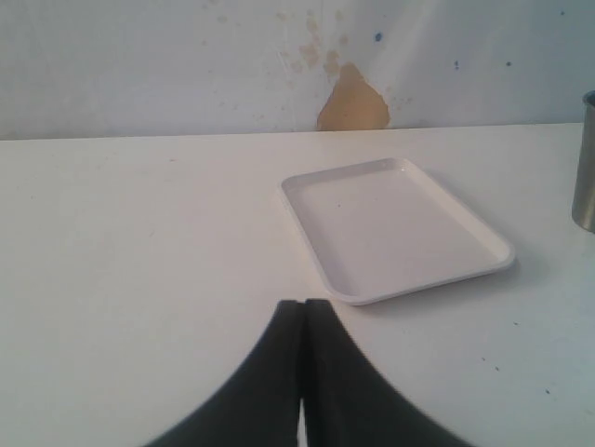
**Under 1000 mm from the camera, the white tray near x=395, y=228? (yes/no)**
yes

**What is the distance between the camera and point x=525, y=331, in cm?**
36.0 cm or so.

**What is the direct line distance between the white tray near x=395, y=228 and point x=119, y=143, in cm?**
About 48.0 cm.

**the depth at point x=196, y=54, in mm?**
It's roughly 684 mm from the lens.

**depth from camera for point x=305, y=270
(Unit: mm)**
Maybe 436 mm.

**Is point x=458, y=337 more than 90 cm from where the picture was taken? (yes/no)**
no

